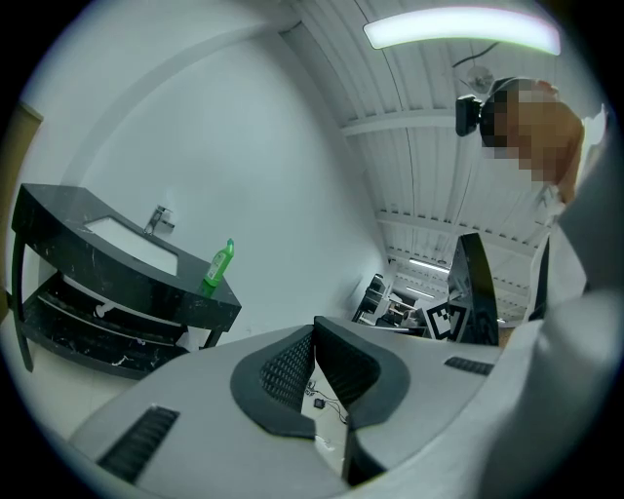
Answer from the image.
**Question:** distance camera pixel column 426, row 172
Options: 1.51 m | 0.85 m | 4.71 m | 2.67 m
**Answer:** 1.51 m

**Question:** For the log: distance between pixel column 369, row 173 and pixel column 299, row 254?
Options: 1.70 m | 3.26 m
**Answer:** 1.70 m

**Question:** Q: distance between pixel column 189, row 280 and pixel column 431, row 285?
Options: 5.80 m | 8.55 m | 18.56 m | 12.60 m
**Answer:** 5.80 m

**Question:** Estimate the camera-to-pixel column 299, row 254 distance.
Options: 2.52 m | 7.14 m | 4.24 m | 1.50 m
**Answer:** 1.50 m

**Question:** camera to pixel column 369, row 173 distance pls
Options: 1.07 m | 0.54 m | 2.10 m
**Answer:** 2.10 m

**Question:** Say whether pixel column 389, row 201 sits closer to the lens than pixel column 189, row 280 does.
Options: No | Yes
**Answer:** No

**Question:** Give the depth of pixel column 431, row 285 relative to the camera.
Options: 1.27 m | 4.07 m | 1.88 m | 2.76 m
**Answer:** 4.07 m

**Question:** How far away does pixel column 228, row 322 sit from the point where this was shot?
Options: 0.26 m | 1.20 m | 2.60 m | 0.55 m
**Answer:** 0.55 m

